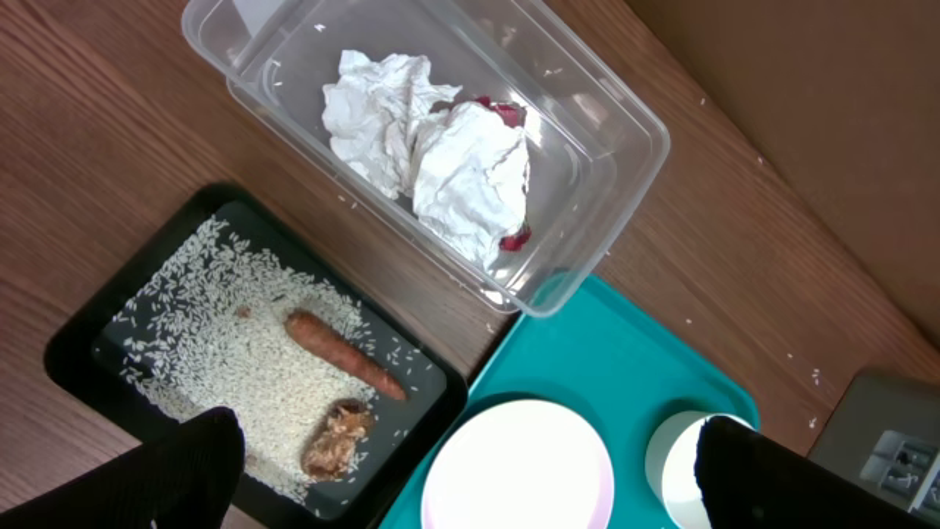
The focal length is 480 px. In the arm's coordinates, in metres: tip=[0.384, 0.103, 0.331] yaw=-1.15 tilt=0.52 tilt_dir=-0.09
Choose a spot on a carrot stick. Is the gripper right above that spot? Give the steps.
Carrot stick: at (312, 332)
Where the gripper would land: (366, 301)
Offset right in the picture ≈ -0.044 m
Offset up in the picture ≈ -0.023 m
Picture right, in the arm's axes = (cos(yaw), sin(yaw)) = (cos(-1.15), sin(-1.15)) = (0.408, -0.913)
Picture up, in the arm's axes = (-sin(yaw), cos(yaw)) = (0.913, 0.408)
Move = offset right × picture right + offset up × picture up = -0.044 × (0.408, -0.913) + (-0.023) × (0.913, 0.408) = (-0.039, 0.031) m
Goal = tip + move = (0.384, 0.103) + (-0.039, 0.031) = (0.345, 0.134) m
Distance to move = √((-0.039)² + 0.031²) = 0.050 m
Lined up (within 0.02 m)? 0.050 ≥ 0.02, so no
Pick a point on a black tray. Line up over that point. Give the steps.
Black tray: at (85, 351)
Where the gripper would land: (366, 301)
Offset right in the picture ≈ -0.212 m
Offset up in the picture ≈ -0.038 m
Picture right, in the arm's axes = (cos(yaw), sin(yaw)) = (cos(-1.15), sin(-1.15)) = (0.408, -0.913)
Picture up, in the arm's axes = (-sin(yaw), cos(yaw)) = (0.913, 0.408)
Move = offset right × picture right + offset up × picture up = -0.212 × (0.408, -0.913) + (-0.038) × (0.913, 0.408) = (-0.121, 0.178) m
Goal = tip + move = (0.384, 0.103) + (-0.121, 0.178) = (0.263, 0.281) m
Distance to move = √((-0.121)² + 0.178²) = 0.215 m
Lined up before moving (within 0.02 m)? 0.215 ≥ 0.02, so no
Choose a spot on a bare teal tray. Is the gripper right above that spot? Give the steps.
Bare teal tray: at (592, 359)
Where the gripper would land: (366, 301)
Offset right in the picture ≈ 0.219 m
Offset up in the picture ≈ -0.060 m
Picture right, in the arm's axes = (cos(yaw), sin(yaw)) = (cos(-1.15), sin(-1.15)) = (0.408, -0.913)
Picture up, in the arm's axes = (-sin(yaw), cos(yaw)) = (0.913, 0.408)
Move = offset right × picture right + offset up × picture up = 0.219 × (0.408, -0.913) + (-0.060) × (0.913, 0.408) = (0.035, -0.224) m
Goal = tip + move = (0.384, 0.103) + (0.035, -0.224) = (0.419, -0.121) m
Distance to move = √(0.035² + (-0.224)²) = 0.227 m
Lined up (within 0.02 m)? 0.227 ≥ 0.02, so no
